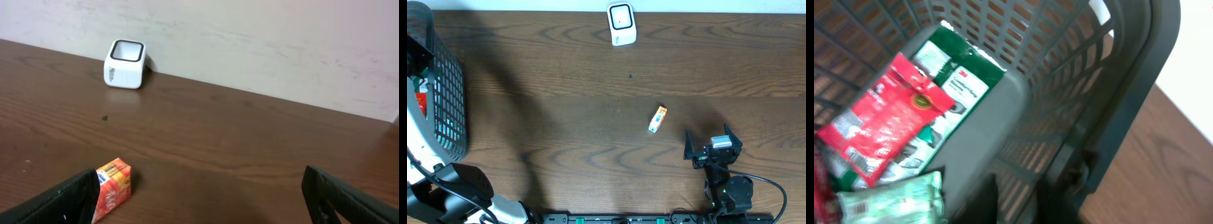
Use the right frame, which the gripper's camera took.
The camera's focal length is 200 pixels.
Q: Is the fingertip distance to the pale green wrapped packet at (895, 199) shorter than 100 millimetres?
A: nope
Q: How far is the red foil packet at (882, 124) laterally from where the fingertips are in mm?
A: left by 191
